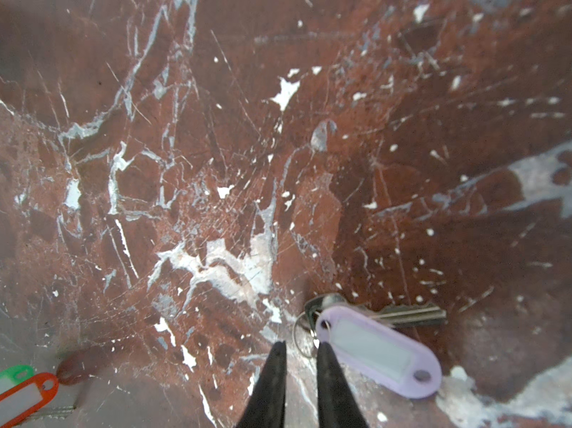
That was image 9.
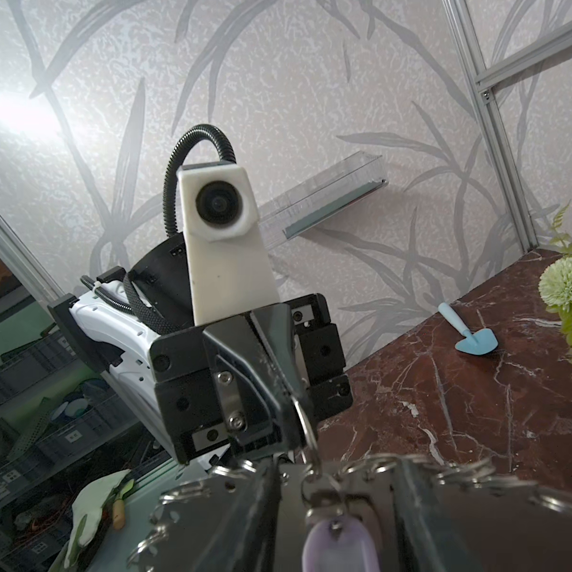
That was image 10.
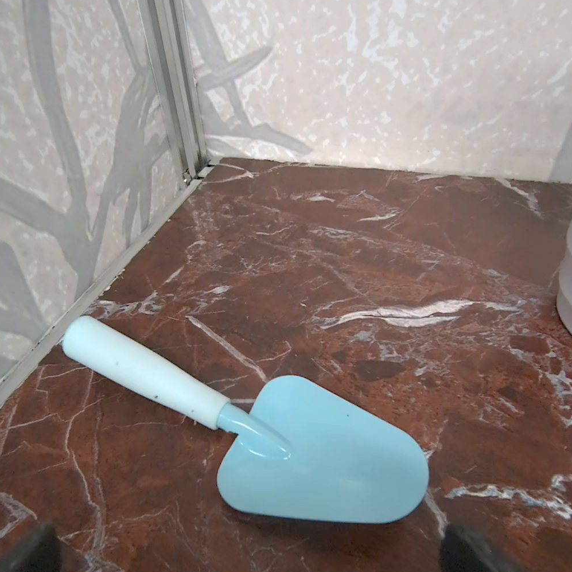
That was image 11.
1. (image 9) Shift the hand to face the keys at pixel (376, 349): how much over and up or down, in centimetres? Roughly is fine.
right 3 centimeters; up 0 centimeters
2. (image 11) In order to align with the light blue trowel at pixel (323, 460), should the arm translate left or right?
right
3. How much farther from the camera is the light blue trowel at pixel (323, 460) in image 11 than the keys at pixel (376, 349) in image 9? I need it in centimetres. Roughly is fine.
9 centimeters
